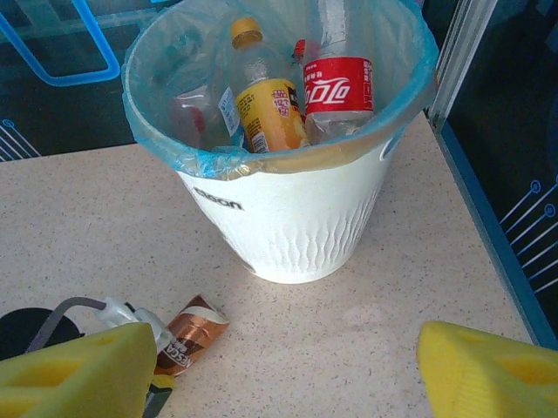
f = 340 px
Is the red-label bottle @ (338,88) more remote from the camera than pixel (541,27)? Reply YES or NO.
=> NO
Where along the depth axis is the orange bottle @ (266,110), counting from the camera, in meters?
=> 0.311
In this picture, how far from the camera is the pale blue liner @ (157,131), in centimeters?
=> 25.2
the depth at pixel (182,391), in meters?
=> 0.429
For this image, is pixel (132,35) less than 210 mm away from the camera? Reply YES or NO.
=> NO
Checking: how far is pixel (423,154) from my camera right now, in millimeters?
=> 593
